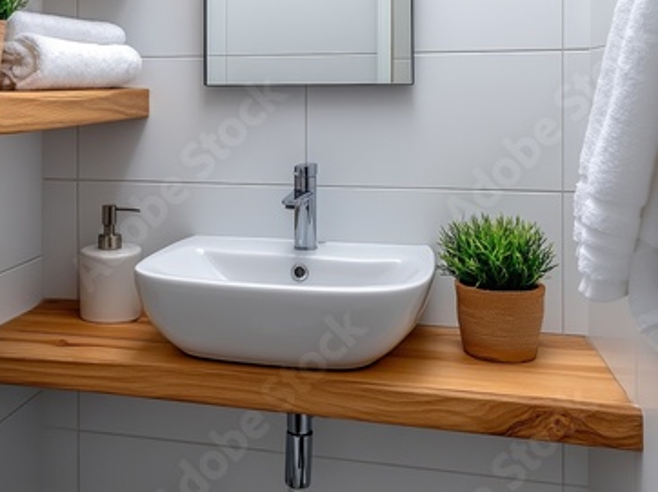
Pick the farther one: the wooden floating shelf at (346,394) or the soap dispenser at (109,273). soap dispenser
I need to know which is nearer the camera, the spot at (444,191) or the white bathroom sink at (284,298). white bathroom sink at (284,298)
What depth would a depth sensor at the camera report for the rolled white towel at (66,64) in metres? Roughly is fine. Number only. 1.8
From where this photo was taken, how far away is the spot at (89,222) in metres? Roughly is fine. Number only. 2.1
What's the range from the camera to the spot at (229,220) in metres? Roughly is fine. Number only. 2.1
Estimate the true distance between the soap dispenser at (109,273) and the wooden floating shelf at (346,394). Report lengths in metres. Roughly is fine. Number only. 0.5
